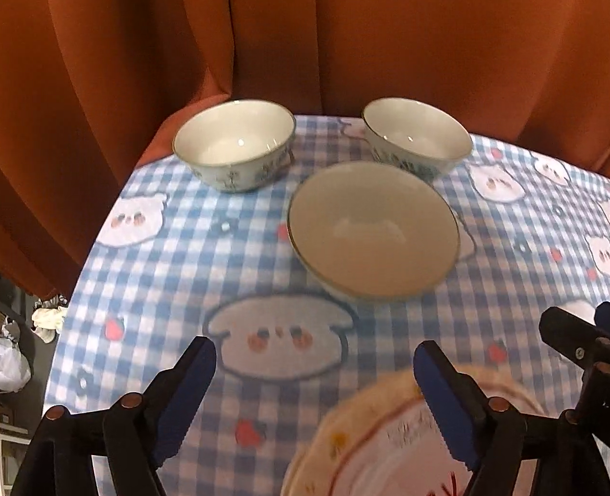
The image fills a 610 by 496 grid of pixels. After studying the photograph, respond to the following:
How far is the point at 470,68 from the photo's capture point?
12.15 inches

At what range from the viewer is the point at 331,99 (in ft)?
1.278

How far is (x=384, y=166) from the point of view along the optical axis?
9.35 inches

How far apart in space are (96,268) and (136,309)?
8.3 centimetres

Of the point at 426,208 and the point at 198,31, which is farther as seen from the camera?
the point at 198,31

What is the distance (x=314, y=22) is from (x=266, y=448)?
1.400 feet

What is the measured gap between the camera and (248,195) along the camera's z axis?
1.040 ft

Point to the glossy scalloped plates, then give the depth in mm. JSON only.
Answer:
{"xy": [367, 488], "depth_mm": 133}

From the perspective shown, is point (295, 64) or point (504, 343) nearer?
point (504, 343)

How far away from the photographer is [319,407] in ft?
0.643

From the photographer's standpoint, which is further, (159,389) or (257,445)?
(257,445)

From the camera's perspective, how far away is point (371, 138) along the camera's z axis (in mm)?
282

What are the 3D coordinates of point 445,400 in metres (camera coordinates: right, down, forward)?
(0.044, 0.048, 0.076)

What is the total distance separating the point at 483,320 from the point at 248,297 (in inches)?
8.49

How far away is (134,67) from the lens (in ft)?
1.031

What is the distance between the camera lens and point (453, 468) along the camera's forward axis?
0.140 meters

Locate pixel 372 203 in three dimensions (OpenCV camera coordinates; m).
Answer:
(0.057, -0.038, 0.244)

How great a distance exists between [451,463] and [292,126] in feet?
1.041
